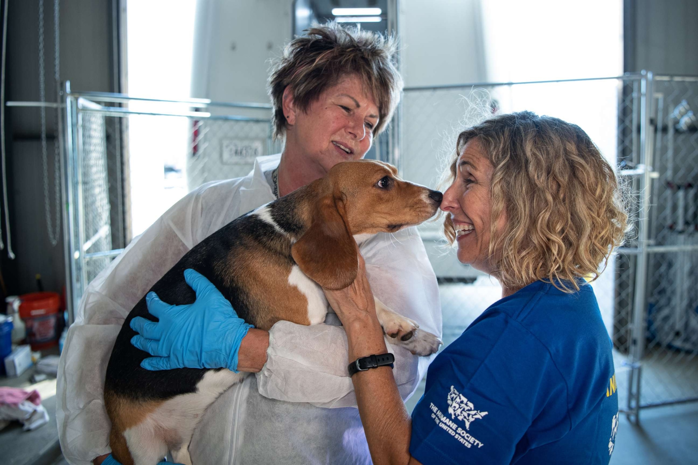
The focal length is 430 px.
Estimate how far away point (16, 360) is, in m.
4.16
